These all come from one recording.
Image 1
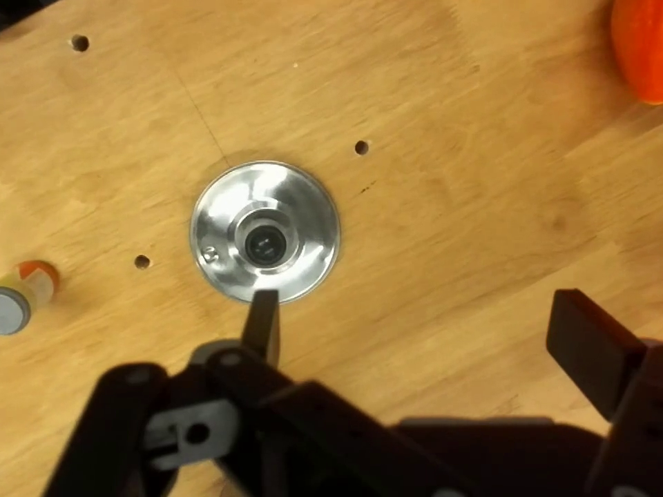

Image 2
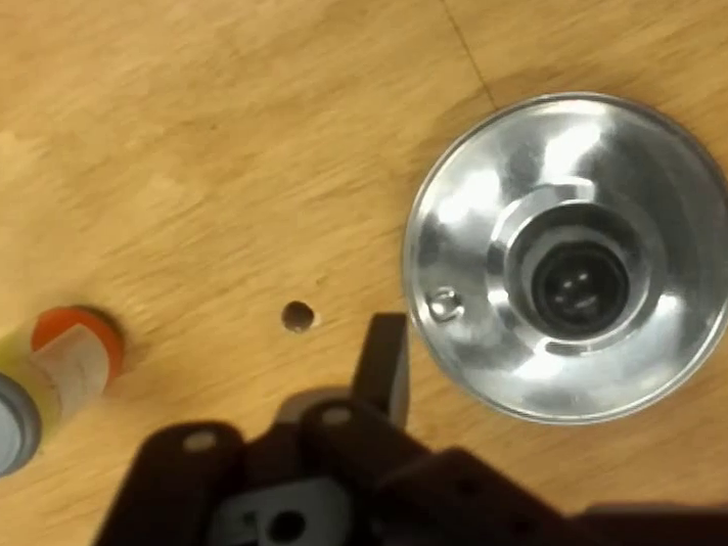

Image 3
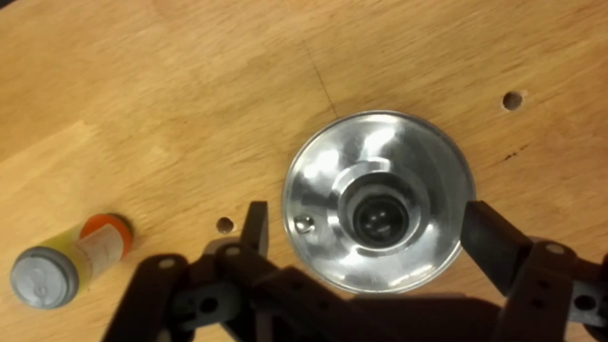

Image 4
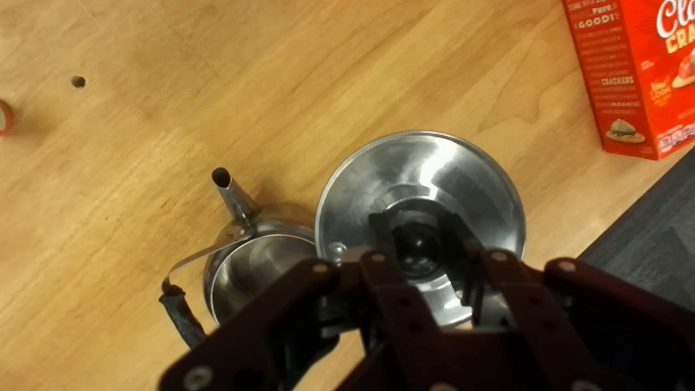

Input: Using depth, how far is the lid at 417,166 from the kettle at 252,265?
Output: 6.8in
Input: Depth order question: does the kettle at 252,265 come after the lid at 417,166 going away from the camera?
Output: yes
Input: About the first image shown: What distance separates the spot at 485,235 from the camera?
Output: 13.7in
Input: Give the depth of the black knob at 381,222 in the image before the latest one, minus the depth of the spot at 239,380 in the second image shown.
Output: -2.8in
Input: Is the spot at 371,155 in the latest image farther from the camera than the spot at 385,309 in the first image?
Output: no
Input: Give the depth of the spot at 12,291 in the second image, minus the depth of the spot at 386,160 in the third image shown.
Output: 2.4in
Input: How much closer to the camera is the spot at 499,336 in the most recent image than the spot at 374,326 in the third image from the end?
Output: 2.1in
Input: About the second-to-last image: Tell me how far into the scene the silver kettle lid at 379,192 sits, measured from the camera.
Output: 6.4in
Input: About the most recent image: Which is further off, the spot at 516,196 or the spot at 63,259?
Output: the spot at 63,259
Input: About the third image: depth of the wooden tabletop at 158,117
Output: 7.4in
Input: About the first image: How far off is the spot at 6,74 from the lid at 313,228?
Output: 7.7in
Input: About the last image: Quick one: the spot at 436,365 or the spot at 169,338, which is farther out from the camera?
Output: the spot at 169,338
